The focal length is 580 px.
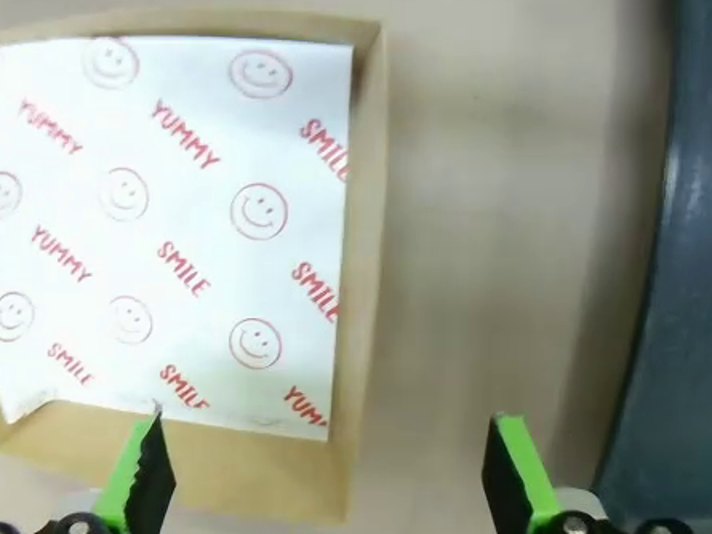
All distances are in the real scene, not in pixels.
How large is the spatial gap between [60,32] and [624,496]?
24.4cm

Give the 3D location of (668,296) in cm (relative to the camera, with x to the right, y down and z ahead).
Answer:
(9.9, 0.9, 16.7)

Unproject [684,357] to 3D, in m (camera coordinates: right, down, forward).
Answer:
(0.110, 0.030, 0.171)

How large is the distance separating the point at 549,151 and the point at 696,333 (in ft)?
0.257

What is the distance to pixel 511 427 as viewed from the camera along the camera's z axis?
12.4cm

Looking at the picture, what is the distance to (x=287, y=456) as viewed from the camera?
18.8cm

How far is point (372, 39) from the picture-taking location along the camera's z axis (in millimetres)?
150

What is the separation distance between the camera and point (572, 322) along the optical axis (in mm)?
179

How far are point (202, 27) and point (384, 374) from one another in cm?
12.1

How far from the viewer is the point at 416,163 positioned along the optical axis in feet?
0.562

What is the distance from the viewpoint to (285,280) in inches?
7.20

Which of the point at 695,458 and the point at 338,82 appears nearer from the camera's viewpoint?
the point at 338,82

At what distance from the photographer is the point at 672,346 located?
170 mm

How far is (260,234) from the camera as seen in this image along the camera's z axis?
0.589ft

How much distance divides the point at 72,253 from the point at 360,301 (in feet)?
0.316

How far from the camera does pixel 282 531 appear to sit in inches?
8.12

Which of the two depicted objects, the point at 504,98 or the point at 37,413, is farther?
the point at 37,413

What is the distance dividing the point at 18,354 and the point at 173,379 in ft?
0.185

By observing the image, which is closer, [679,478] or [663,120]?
[663,120]

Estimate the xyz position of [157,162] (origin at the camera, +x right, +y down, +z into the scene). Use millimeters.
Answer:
(-60, -32, 167)

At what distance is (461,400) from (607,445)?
0.057 metres
